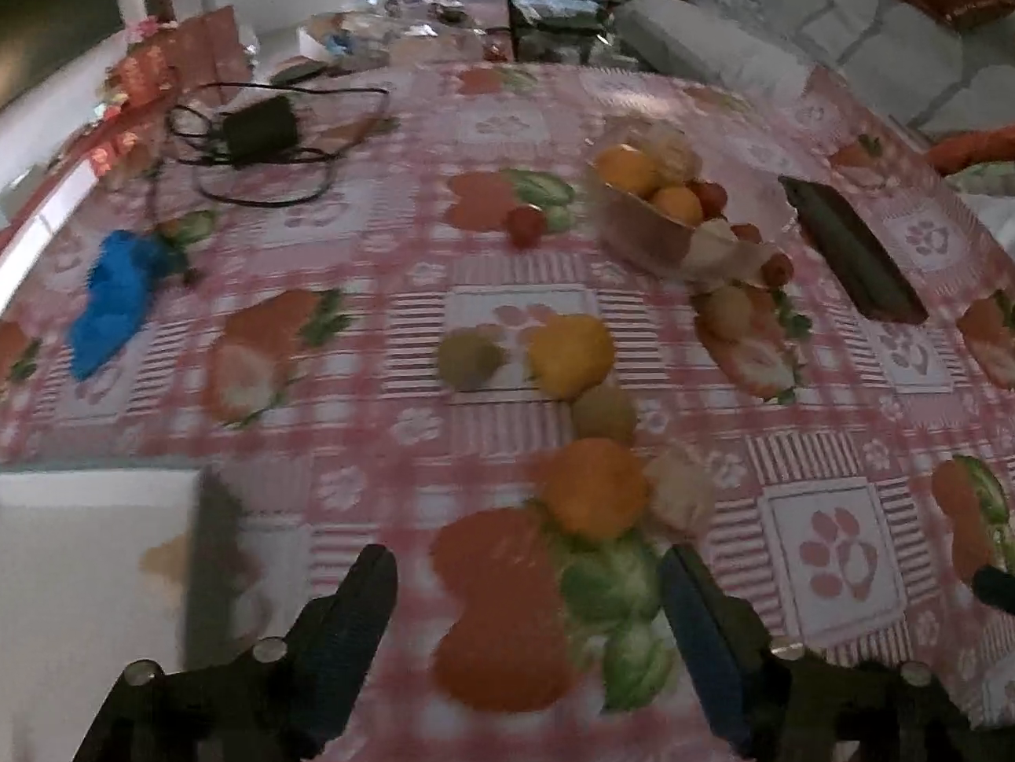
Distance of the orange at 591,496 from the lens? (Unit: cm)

It's 15.3 cm away.

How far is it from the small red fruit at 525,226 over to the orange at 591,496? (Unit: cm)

I get 16.1 cm.

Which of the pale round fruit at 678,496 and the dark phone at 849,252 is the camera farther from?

My answer is the dark phone.

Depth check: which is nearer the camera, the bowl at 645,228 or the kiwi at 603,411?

The kiwi sits closer.

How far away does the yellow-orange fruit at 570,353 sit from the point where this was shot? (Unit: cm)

18.1 cm, roughly.

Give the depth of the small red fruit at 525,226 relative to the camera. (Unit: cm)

24.5 cm from the camera.

